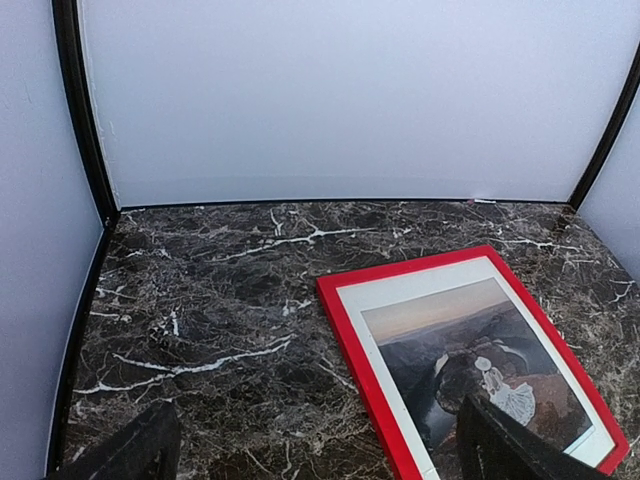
Prompt: Estimate the camera's range to pixel [306, 416]. [centimeters]
Response: roughly 34.6 cm

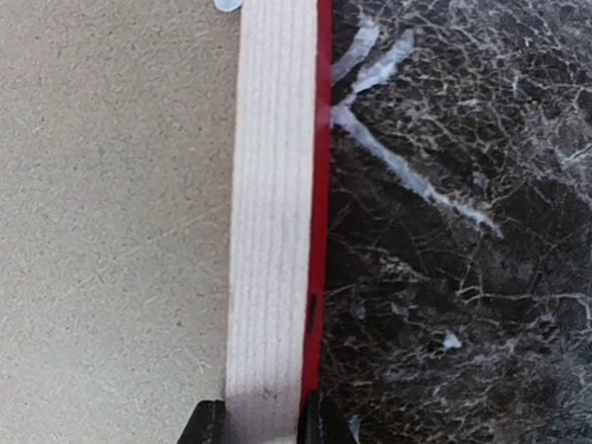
Prompt: Estimate the camera's range to pixel [212, 391]. [centimeters]
Response: roughly 10.4 cm

